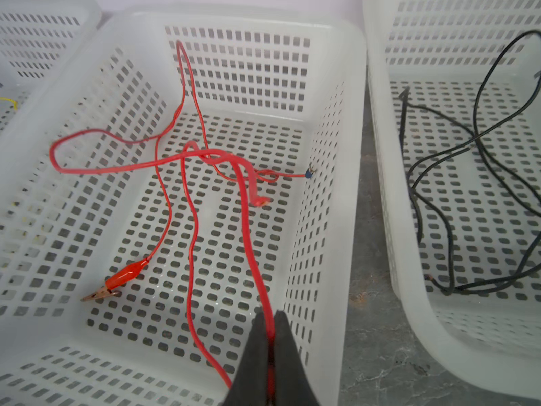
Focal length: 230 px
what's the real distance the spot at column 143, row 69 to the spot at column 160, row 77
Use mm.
Approximately 21 mm.
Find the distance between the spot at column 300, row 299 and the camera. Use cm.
16.6 cm from the camera.
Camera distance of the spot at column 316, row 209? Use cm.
Its depth is about 17.9 cm.
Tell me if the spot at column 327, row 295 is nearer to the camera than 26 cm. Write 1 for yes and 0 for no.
1
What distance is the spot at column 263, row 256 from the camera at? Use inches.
9.1 in or so.
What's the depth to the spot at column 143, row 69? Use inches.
10.3 in, roughly.
